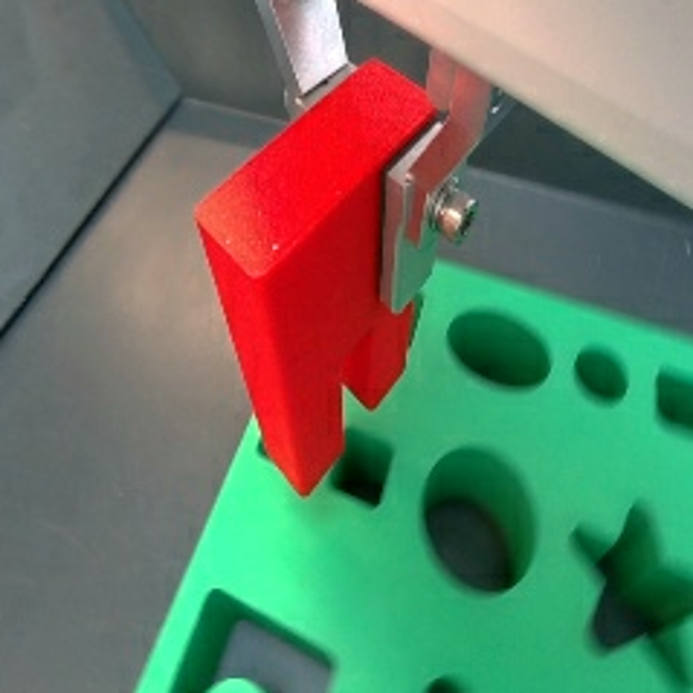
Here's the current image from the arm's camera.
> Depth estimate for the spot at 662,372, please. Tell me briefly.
0.239m.
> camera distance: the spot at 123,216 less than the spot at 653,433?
No.
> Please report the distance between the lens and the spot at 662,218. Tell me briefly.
About 0.350m.
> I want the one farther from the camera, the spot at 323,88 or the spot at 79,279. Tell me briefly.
That's the spot at 79,279.
